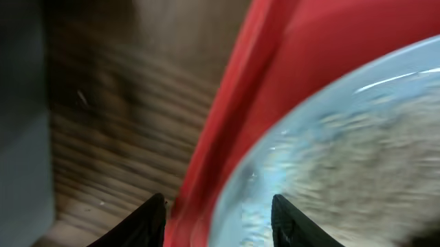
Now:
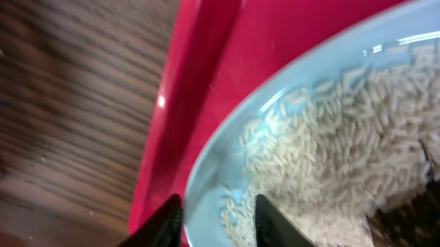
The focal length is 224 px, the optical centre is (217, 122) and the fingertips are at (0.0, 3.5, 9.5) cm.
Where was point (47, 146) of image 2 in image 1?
[109, 189]
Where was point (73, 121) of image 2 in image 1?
[137, 161]
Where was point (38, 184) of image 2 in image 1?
[89, 229]
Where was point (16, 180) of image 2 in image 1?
[67, 226]
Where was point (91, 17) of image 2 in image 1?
[172, 69]
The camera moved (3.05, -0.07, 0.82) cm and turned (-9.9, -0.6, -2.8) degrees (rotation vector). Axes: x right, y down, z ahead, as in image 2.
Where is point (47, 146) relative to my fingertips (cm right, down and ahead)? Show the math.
Same point in image 1: (109, 189)
Lens distortion: small
Without the rotation = (109, 189) rotated by (9.9, 0.6, 2.8) degrees = (113, 143)
Disparity in x = 113 - 47 = 66 px
Pixels from centre = 113 - 217 = -104 px
Depth = (focal length · move right - pixels from centre · move ahead) / disparity = (224 · 3.05 - (-104) · 0.82) / 66 = (683.2 - (-85.28)) / 66 = 768.48 / 66 = 11.6 cm
Right of the camera = (x - centre x) · depth / focal length = (47 - 217) · 11.6 / 224 = -8.8 cm
Down from the camera = (y - centre y) · depth / focal length = (146 - 122) · 11.6 / 224 = 1.2 cm
Offset = (right, down, depth) - fingertips = (-8.8, 1.2, 11.6) - (0.0, 3.5, 9.5) = (-8.8, -2.3, 2.1) cm
If I closed now, would that point be between the fingertips? no
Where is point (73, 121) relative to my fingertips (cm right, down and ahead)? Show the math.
Same point in image 1: (137, 161)
Lens distortion: small
Without the rotation = (137, 161) rotated by (9.9, 0.6, 2.8) degrees = (140, 118)
Disparity in x = 140 - 73 = 67 px
Pixels from centre = 140 - 217 = -77 px
Depth = (focal length · move right - pixels from centre · move ahead) / disparity = (224 · 3.05 - (-77) · 0.82) / 67 = (683.2 - (-63.14)) / 67 = 746.34 / 67 = 11.1 cm
Right of the camera ≈ -7.3 cm
Down from the camera ≈ -0.1 cm
Offset = (right, down, depth) - fingertips = (-7.3, -0.1, 11.1) - (0.0, 3.5, 9.5) = (-7.3, -3.6, 1.6) cm
If I closed now, would that point be between the fingertips? no
